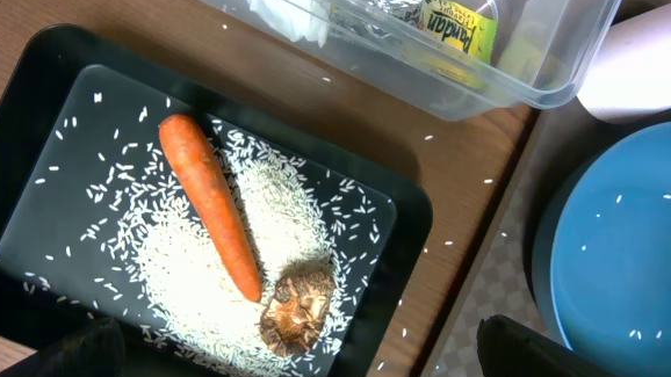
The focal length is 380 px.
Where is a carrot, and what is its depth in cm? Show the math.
Location: (187, 150)
Edge pixels: (170, 116), (261, 298)
Size in the image = √((261 - 170)² + (298 - 116)²) = 203 px
Physical size ≈ 13.4 cm
Depth = focal length × physical size / size in the image = 380 × 13.4 / 203 = 25.1 cm
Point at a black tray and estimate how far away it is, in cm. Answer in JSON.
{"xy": [14, 209], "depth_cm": 25.6}
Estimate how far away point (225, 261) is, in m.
0.254
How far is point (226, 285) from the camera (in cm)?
26.8
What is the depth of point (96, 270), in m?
0.261
